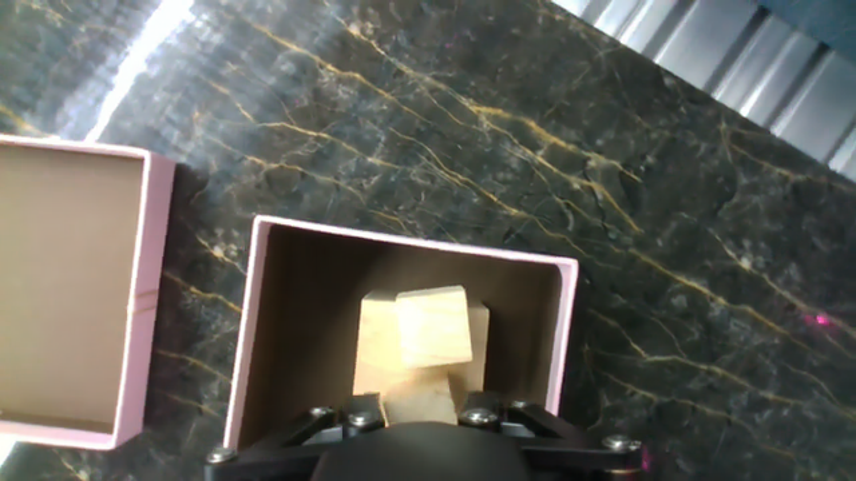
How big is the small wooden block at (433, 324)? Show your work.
True size ≈ 3.2 cm
Endpoints: (429, 289), (438, 364)
Apparent size = sqrt((438 - 429)^2 + (364 - 289)^2) = 76 px
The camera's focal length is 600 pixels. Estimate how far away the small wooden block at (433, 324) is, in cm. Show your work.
Distance from the camera = focal length * true size / apparent size = 600 * 3.2 / 76 = 25.3 cm
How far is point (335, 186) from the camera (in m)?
0.34
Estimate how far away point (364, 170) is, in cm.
34.1
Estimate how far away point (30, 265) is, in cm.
33.9
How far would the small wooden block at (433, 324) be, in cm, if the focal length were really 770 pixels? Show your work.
Distance from the camera = focal length * true size / apparent size = 770 * 3.2 / 76 = 32.4 cm
